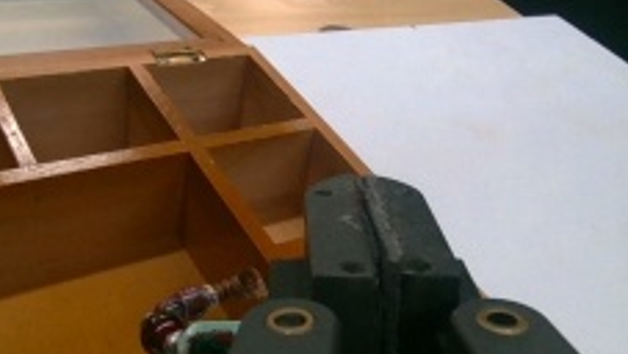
pixel (81, 131) further from lens than pixel (9, 338)
A: Yes
B: No
-> A
By how much does the camera's distance to pixel (167, 266) exceed its distance to pixel (308, 341)?
A: 12 centimeters
B: 18 centimeters
-> B
Tell me the distance from the camera to pixel (150, 208).
A: 25 centimeters
B: 46 centimeters
-> A
